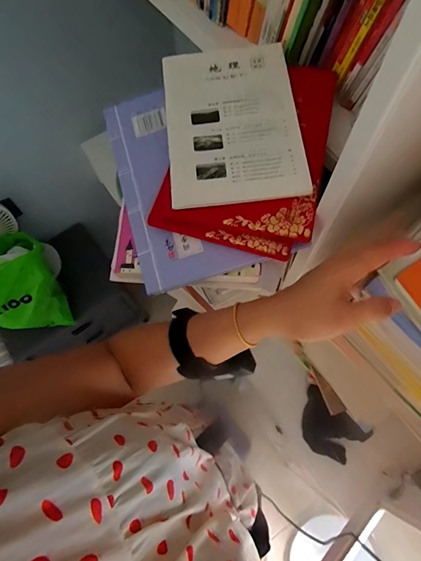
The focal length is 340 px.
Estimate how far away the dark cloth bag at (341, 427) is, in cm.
74.8
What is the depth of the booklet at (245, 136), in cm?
37.9
